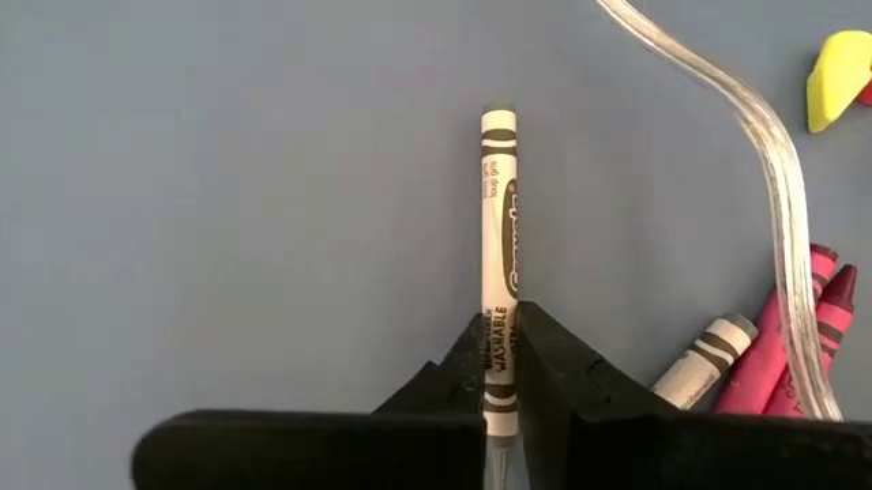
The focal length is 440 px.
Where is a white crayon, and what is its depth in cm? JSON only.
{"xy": [500, 204], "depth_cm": 10.1}
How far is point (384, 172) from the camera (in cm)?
11.2
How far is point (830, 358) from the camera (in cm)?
9.9
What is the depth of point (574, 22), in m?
0.12
